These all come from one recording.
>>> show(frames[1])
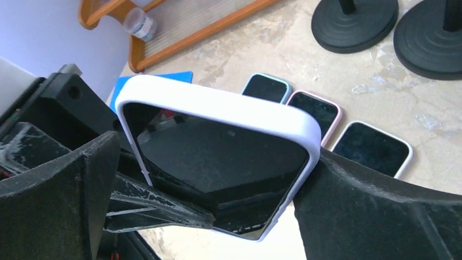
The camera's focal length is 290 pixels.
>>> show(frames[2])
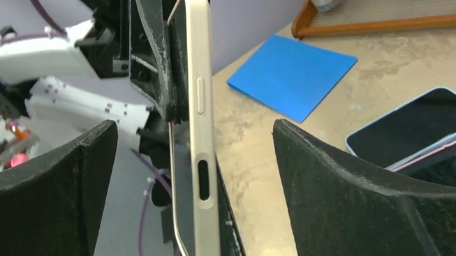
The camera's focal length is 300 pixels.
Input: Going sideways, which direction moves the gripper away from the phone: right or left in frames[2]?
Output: left
